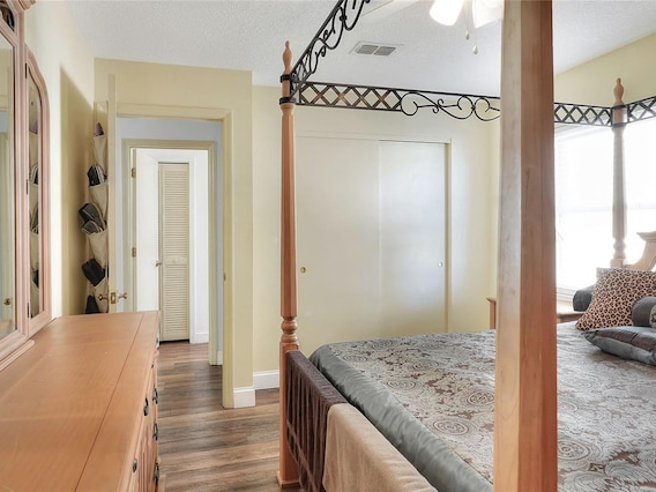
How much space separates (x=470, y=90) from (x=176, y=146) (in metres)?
2.76

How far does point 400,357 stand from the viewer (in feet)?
6.72

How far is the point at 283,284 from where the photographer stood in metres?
2.32

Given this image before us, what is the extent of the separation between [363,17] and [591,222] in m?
2.52

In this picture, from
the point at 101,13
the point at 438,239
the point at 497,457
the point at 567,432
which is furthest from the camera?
the point at 438,239

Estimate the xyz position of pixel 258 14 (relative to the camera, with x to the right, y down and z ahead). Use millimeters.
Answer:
(-385, -1275, 2481)

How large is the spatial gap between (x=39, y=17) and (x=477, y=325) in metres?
3.96

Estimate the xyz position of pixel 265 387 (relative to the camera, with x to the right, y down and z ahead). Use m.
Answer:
(-0.53, 1.18, 3.77)

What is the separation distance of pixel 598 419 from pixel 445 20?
5.06 ft

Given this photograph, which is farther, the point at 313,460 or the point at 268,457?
the point at 268,457

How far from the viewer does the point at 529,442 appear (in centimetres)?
66

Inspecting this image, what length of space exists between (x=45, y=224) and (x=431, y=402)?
1.66 metres

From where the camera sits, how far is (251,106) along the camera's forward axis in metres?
3.38

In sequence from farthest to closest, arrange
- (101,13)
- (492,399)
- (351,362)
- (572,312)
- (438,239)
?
(438,239), (572,312), (101,13), (351,362), (492,399)

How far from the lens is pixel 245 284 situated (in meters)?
3.41

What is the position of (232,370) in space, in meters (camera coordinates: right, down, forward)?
(-0.72, 0.93, 3.38)

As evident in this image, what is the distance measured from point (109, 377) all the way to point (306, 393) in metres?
0.88

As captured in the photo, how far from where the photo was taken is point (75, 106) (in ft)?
8.30

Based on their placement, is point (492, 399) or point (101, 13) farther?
point (101, 13)

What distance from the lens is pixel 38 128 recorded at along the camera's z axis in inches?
69.5

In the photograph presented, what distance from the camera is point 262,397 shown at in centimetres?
358

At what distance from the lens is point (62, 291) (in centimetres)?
226

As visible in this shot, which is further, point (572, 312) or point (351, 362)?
point (572, 312)
